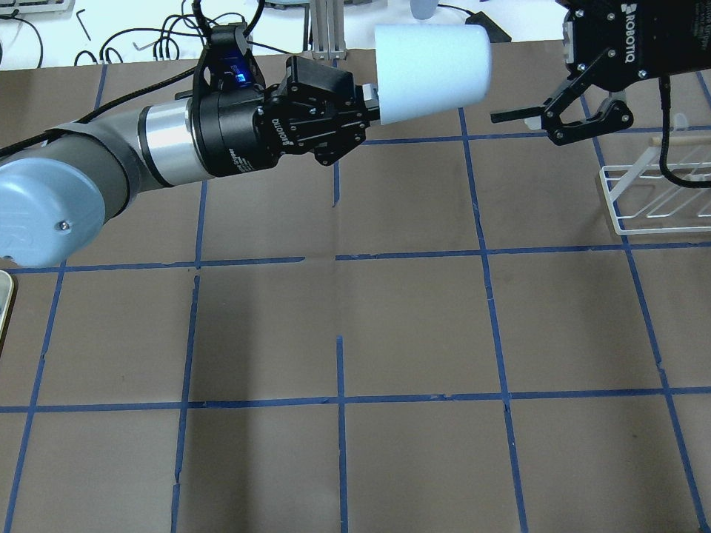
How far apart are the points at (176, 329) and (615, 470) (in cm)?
68.8
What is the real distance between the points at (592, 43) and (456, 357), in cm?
51.9
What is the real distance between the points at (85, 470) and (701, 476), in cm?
87.6
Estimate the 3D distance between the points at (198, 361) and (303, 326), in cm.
17.7
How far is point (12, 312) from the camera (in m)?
0.873
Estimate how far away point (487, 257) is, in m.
0.867
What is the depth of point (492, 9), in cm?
121.4
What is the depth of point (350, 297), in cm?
85.4
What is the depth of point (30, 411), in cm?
80.2
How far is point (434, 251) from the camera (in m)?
0.877
